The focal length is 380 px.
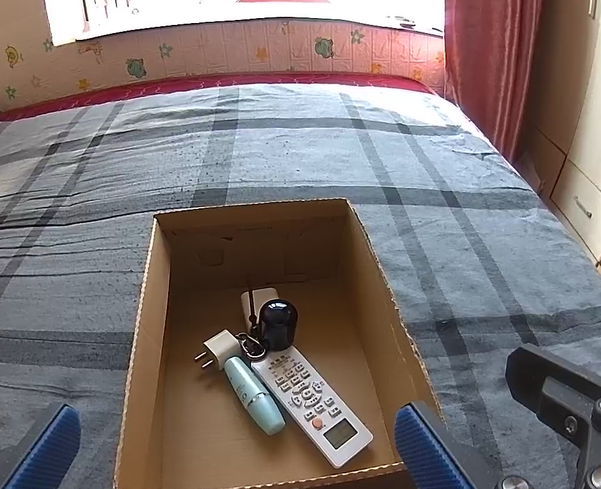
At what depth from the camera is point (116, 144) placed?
784 millimetres

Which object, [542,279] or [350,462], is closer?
[350,462]

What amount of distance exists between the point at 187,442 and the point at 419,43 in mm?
1526

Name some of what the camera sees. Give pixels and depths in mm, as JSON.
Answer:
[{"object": "remote", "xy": [312, 405], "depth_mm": 328}, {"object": "box", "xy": [141, 327], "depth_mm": 281}, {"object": "teal tube", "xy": [253, 395], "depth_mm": 328}, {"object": "plug", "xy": [219, 352], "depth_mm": 364}]

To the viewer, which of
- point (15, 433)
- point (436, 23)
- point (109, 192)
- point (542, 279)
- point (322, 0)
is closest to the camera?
point (15, 433)

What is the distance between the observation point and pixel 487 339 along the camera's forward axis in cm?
42.1

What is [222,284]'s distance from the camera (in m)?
0.466

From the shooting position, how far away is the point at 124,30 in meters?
1.140

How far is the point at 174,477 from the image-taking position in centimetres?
28.0

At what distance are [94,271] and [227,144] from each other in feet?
1.342

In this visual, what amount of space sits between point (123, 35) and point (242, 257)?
122.0 cm

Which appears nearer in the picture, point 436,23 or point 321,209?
point 321,209

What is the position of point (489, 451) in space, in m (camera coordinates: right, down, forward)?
(0.199, 0.193, 0.310)

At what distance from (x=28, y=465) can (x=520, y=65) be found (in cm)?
161.7

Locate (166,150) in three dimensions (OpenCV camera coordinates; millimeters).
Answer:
(-274, -206, 761)

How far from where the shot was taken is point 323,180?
68.1 centimetres

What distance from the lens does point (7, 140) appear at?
837 mm

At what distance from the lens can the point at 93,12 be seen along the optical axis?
1330 millimetres
